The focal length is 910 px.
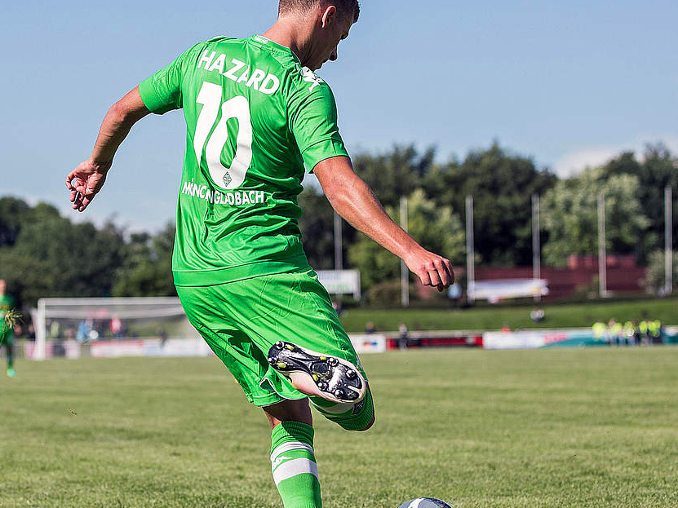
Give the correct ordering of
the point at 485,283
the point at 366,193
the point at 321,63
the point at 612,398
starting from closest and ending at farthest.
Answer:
the point at 366,193 < the point at 321,63 < the point at 612,398 < the point at 485,283

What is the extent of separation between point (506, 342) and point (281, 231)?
41931 millimetres

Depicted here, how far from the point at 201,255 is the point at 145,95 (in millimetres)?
836

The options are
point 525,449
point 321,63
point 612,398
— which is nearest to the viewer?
point 321,63

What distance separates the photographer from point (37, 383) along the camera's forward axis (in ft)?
66.2

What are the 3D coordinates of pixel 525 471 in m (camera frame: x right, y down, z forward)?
(1.41, 1.65, 6.98)

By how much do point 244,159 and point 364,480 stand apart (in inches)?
149

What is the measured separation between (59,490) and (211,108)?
383 centimetres

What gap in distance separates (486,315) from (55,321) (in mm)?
29258

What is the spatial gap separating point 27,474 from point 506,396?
338 inches

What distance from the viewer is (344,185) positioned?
3.28m

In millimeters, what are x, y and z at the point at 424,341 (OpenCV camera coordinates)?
(4397, 4504, 47263)

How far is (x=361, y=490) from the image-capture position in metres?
6.34

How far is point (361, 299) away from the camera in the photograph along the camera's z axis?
76.1m

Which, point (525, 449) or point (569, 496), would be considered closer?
point (569, 496)

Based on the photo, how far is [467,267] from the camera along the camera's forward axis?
77.6 m

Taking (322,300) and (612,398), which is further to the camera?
(612,398)

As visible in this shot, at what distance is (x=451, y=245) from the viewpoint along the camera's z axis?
80.5 metres

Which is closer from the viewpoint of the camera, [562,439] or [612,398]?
[562,439]

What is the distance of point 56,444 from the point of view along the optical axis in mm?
9195

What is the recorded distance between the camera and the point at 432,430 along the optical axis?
32.7ft

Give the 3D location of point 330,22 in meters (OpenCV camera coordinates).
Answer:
(-0.04, -0.95, 3.75)

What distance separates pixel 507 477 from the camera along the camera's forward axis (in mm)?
6738
